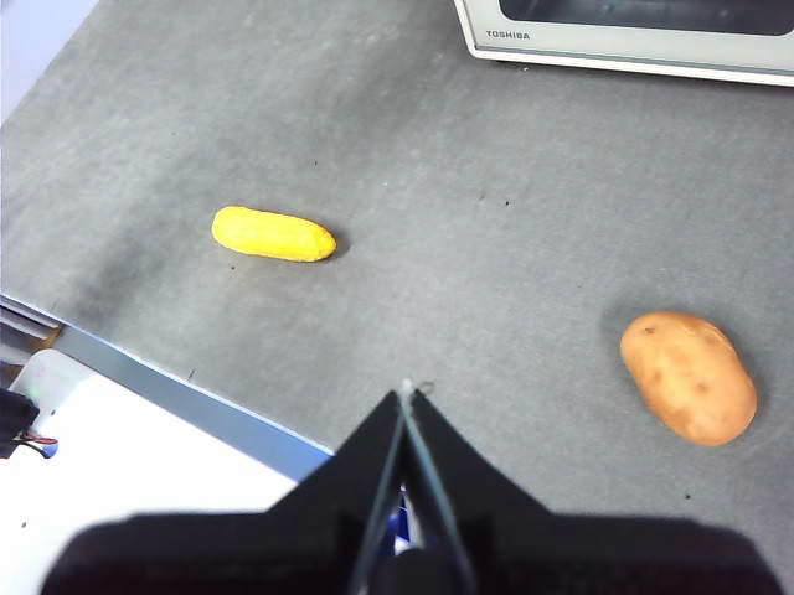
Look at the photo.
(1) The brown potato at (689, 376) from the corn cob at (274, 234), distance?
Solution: 0.355m
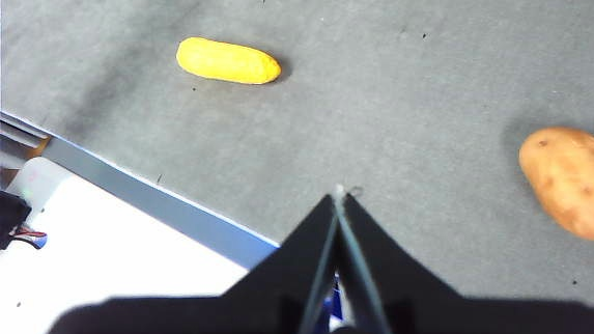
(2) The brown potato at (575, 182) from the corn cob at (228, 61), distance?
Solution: 0.356m
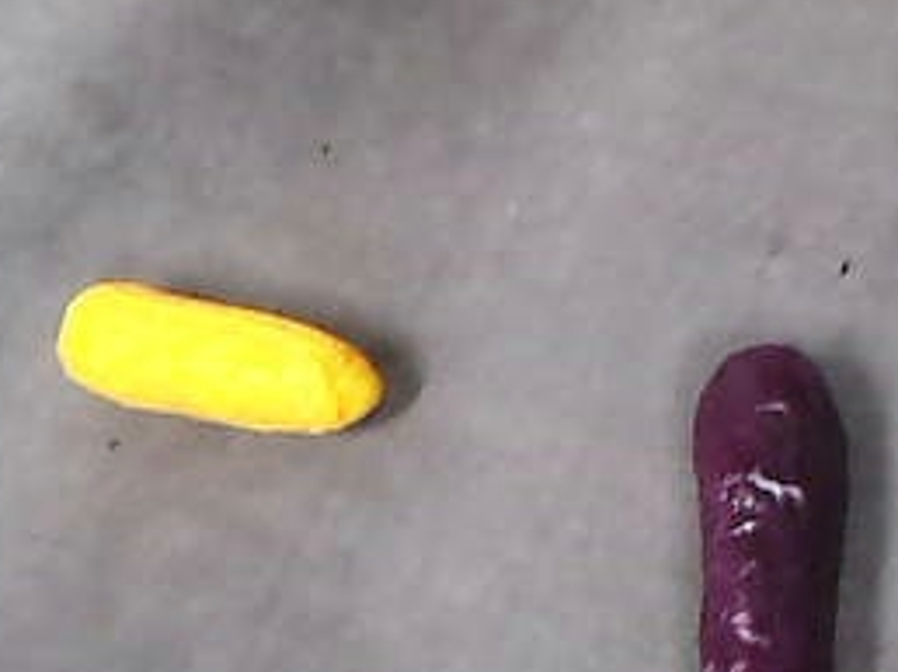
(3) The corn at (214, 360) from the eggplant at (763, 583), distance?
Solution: 0.207m
